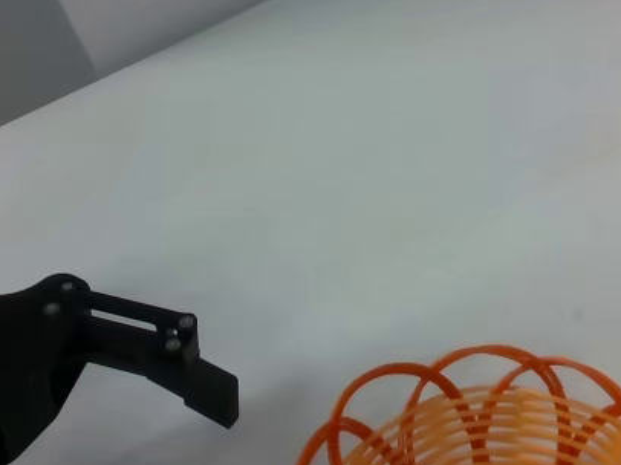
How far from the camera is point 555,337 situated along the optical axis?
33.8 cm

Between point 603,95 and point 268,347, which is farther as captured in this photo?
point 603,95

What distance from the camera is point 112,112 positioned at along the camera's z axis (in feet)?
1.988

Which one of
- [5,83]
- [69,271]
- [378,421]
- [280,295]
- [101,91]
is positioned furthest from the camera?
[5,83]

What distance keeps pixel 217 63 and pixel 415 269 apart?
27.6 centimetres

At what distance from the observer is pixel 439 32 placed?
543 mm

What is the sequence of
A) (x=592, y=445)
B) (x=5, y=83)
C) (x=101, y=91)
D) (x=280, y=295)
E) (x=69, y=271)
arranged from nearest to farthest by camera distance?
(x=592, y=445), (x=280, y=295), (x=69, y=271), (x=101, y=91), (x=5, y=83)

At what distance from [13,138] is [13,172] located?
0.048 metres

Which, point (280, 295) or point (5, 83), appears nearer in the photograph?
point (280, 295)

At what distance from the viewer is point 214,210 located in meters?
0.476

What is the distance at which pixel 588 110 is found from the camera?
436 mm

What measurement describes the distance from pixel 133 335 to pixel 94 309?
0.070 ft

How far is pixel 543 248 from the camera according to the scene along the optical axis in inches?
14.77

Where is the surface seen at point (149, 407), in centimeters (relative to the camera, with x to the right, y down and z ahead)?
(-6.6, 7.1, 37.9)

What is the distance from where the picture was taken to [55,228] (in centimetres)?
51.4

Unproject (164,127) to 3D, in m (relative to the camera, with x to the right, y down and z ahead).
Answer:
(-0.090, -0.064, 0.567)

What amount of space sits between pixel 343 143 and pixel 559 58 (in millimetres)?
119

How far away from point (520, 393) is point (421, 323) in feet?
0.268

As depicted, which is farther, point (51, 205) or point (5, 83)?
point (5, 83)

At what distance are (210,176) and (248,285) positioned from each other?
104mm

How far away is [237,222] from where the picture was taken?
0.461m

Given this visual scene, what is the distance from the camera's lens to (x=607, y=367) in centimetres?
32.0

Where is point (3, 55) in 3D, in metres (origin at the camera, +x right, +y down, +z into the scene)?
(-0.327, -0.189, 0.988)
